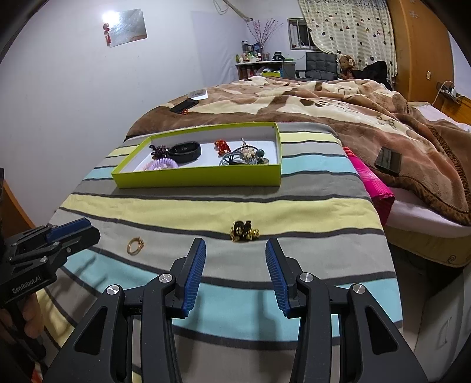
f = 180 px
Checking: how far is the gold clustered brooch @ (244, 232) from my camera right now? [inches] The gold clustered brooch @ (244, 232) sits about 6.7 in away.
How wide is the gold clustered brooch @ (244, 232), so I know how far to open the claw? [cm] My estimate is 1.9 cm.
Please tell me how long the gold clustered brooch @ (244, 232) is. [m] 0.027 m.
